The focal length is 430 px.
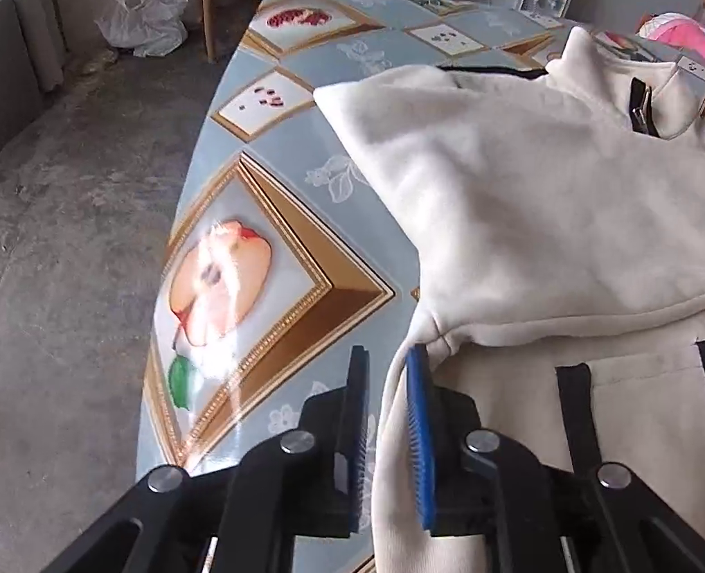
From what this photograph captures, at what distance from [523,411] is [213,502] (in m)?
0.13

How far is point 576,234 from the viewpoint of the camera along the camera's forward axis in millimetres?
205

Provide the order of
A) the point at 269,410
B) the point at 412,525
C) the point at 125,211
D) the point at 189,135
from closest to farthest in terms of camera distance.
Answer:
the point at 412,525 < the point at 269,410 < the point at 125,211 < the point at 189,135

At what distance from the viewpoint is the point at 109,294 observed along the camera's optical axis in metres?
0.69

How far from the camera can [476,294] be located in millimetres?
166

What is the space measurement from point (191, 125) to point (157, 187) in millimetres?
220

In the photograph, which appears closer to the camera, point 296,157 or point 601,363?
point 601,363

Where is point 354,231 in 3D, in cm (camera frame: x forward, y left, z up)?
(20.9, -0.1, 2.7)

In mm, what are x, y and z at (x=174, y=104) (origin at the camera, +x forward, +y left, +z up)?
(983, 480, 469)

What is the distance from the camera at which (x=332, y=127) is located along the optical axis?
0.824ft

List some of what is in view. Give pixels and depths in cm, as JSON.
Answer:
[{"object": "jacket", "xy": [555, 222], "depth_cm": 20.8}, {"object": "table", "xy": [271, 206], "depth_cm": 21.7}]

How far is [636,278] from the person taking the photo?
0.648 feet

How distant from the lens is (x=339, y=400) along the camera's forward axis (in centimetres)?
9.8

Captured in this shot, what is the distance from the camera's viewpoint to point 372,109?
9.34 inches

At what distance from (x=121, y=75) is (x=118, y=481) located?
3.679 feet

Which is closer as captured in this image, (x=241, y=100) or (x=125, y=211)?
(x=241, y=100)

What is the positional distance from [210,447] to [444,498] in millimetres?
122

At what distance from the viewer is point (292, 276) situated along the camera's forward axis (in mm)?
194
